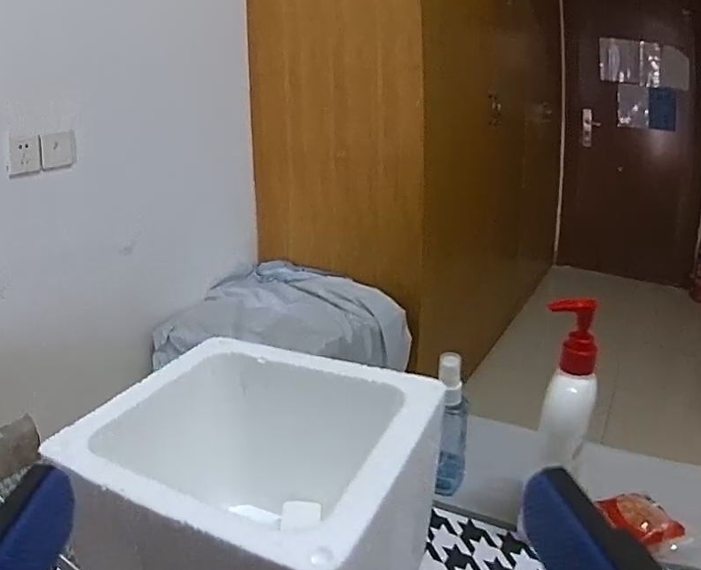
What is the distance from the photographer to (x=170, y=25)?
132.1 cm

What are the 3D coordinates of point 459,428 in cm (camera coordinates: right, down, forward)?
(9.6, 12.3, 45.5)

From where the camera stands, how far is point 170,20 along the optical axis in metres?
1.32

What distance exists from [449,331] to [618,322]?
147.5 cm

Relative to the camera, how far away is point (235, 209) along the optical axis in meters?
1.69

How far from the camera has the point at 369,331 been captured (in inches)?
57.39

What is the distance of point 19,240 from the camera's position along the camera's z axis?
1061 millimetres

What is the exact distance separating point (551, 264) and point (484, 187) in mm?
1962

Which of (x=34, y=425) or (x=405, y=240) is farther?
(x=405, y=240)

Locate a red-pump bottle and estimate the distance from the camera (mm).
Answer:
[568,393], 363 mm

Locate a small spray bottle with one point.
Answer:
(452, 429)

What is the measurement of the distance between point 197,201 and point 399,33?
75.3 cm

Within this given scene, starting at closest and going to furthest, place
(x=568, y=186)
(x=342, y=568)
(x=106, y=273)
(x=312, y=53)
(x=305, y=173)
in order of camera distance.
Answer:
1. (x=342, y=568)
2. (x=106, y=273)
3. (x=312, y=53)
4. (x=305, y=173)
5. (x=568, y=186)

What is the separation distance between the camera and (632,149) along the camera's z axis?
10.746 ft

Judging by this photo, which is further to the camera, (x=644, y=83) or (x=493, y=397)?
(x=644, y=83)

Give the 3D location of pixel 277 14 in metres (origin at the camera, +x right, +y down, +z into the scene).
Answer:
(-0.208, -0.834, 1.517)

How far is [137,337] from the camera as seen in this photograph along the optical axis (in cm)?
141.8

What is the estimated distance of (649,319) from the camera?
2810 millimetres

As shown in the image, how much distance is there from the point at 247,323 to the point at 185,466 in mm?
1101

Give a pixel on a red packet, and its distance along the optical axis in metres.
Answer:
(643,518), 0.377 metres
